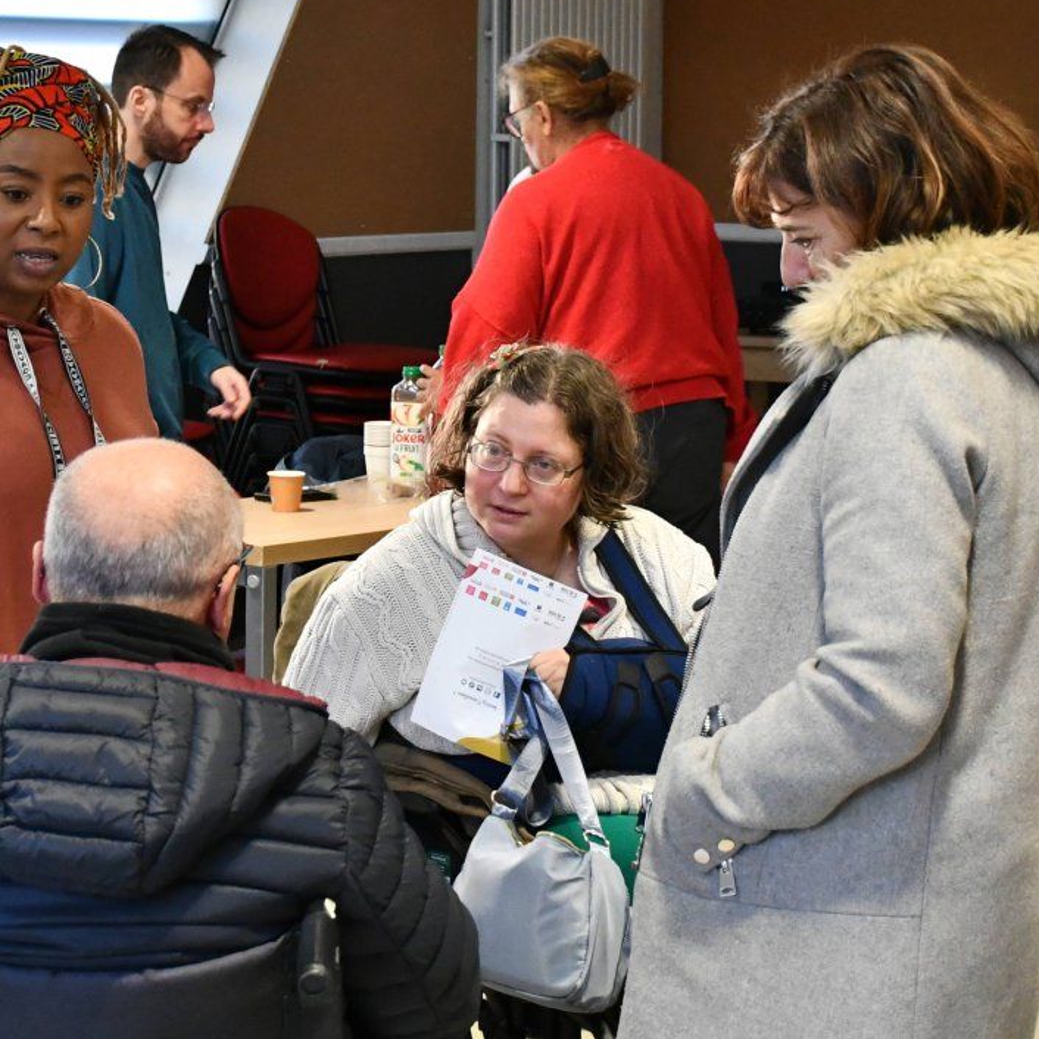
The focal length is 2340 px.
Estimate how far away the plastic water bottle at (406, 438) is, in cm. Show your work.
Endpoints: (409, 365), (408, 495)
Real span ≈ 27.3 cm
Span in pixels = sqrt((409 - 408)^2 + (495 - 365)^2) = 130 px
Distance = focal length * real span / span in pixels = 2340 * 27.3 / 130 = 491.4 cm
